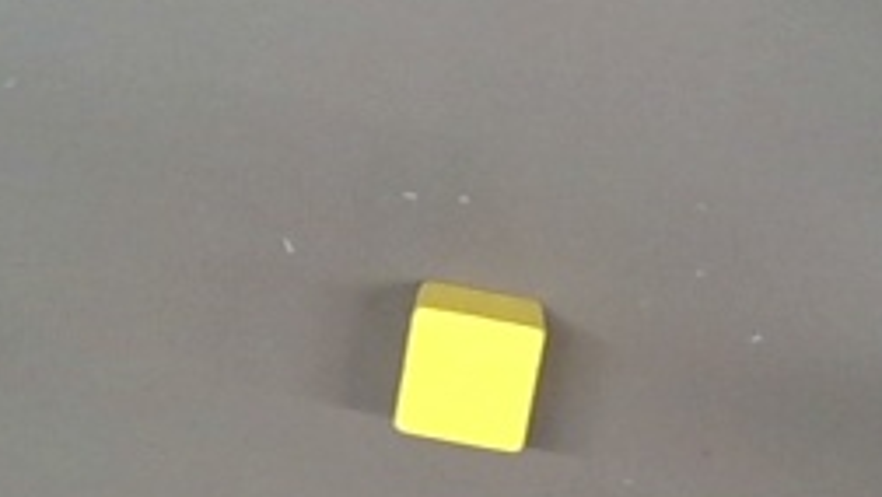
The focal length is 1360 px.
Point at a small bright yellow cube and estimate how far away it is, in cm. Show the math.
Location: (477, 341)
Opposite edges: (458, 441), (484, 292)
Apparent size = √((484 - 458)² + (441 - 292)²) = 151 px
Real size ≈ 5.7 cm
Depth = focal length × real size / apparent size = 1360 × 5.7 / 151 = 51.3 cm
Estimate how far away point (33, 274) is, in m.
0.56
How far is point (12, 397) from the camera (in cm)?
56.7
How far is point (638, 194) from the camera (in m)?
0.54
